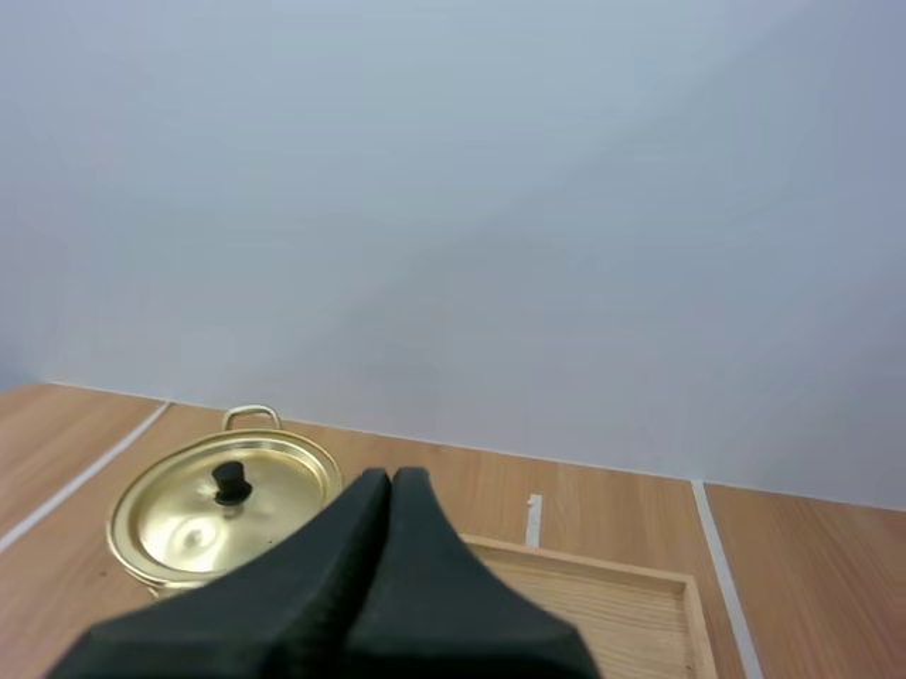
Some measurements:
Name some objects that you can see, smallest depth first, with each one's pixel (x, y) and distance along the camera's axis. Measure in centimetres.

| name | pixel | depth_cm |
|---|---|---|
| wooden tray | [636, 623] | 41.2 |
| gold pot with lid | [220, 501] | 41.4 |

